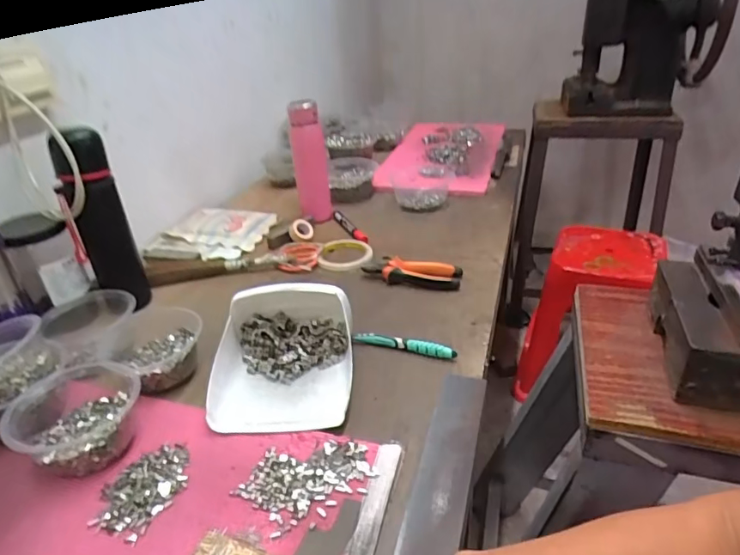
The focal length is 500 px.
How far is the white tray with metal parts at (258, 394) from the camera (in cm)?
56.2
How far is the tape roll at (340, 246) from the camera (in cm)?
84.8
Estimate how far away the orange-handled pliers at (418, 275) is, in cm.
76.5
